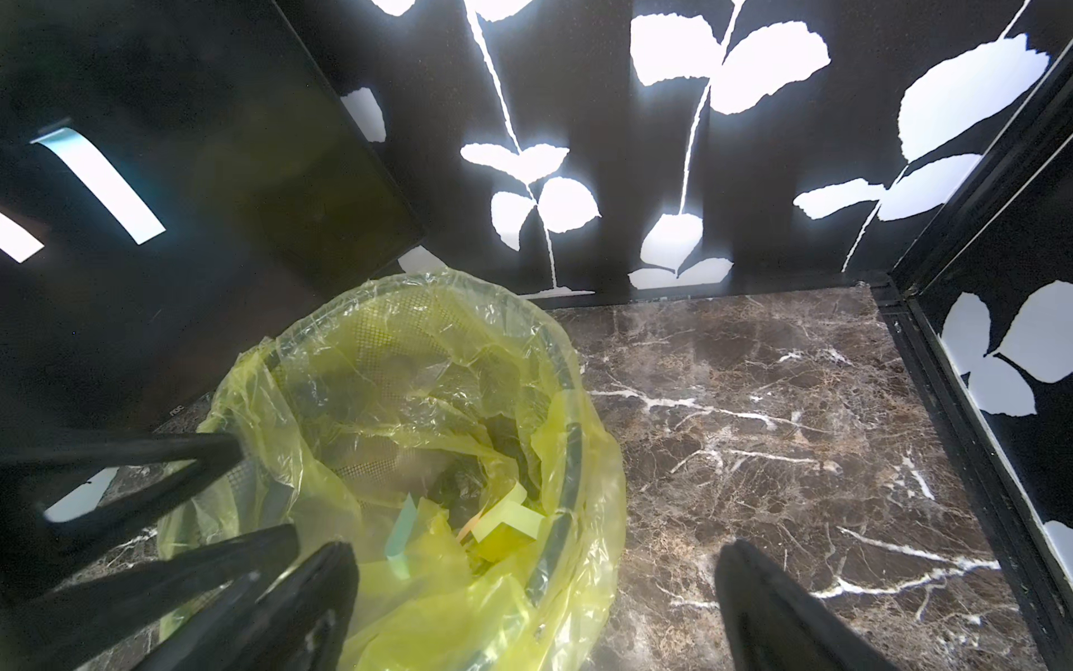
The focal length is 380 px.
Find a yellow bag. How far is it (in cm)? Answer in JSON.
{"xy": [419, 392], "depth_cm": 34.8}
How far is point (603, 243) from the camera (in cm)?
51.6
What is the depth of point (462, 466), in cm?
44.3
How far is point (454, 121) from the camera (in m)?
0.398
